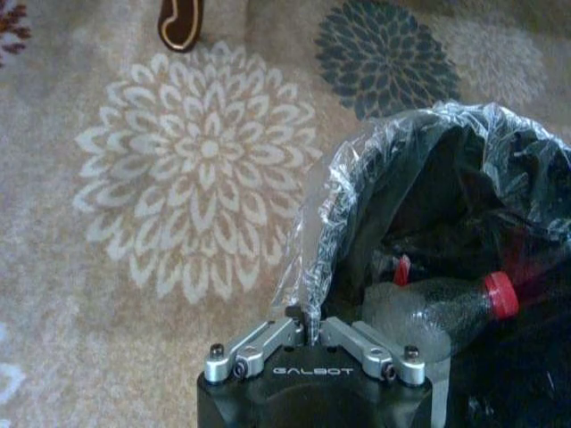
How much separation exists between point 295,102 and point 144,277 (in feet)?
1.280

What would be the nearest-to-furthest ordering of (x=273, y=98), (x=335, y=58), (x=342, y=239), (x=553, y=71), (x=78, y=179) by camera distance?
(x=342, y=239) → (x=78, y=179) → (x=273, y=98) → (x=335, y=58) → (x=553, y=71)

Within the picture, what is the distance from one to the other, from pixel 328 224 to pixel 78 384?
0.409m

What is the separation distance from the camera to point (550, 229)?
0.663ft

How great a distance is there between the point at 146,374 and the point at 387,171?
15.21 inches

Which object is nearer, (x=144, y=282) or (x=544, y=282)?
(x=544, y=282)

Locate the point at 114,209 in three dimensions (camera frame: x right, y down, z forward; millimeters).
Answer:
(-289, -10, 476)

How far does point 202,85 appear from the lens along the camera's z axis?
1.956 ft

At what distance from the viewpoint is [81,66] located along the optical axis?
1.848 ft

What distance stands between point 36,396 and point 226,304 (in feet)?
0.830

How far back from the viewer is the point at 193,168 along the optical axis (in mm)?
526

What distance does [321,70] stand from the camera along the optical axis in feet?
2.187

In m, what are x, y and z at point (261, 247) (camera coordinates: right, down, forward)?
(-0.047, 0.039, 0.494)

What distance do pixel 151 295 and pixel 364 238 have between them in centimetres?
35.3

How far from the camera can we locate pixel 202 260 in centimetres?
47.0

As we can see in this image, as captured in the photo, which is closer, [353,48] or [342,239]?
[342,239]

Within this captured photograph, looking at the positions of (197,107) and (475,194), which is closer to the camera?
(475,194)

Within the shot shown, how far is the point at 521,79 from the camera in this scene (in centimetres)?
77.2

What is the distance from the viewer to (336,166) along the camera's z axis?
0.181 meters

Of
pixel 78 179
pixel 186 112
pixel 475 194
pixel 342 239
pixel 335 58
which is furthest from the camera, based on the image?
pixel 335 58

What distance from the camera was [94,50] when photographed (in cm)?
58.2

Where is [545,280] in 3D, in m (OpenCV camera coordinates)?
(0.193, 0.036, 0.217)

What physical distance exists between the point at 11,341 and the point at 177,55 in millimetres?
464
